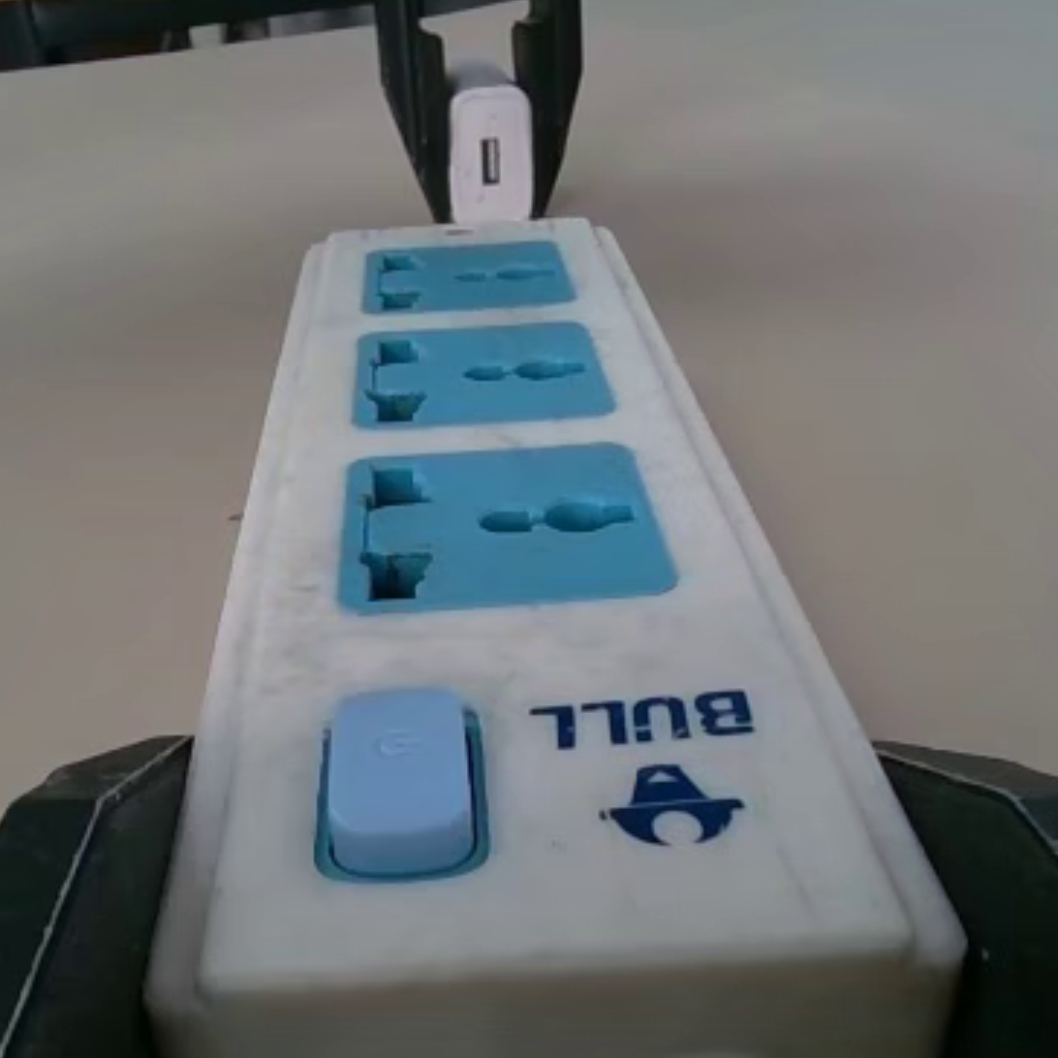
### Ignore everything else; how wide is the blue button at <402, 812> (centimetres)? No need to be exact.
Just about 1 cm.

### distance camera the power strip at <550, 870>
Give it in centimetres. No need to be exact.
It's about 8 cm away.

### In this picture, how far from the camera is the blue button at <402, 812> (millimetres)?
It's about 80 mm away.

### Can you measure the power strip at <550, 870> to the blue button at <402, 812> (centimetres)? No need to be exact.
The distance is about 1 cm.

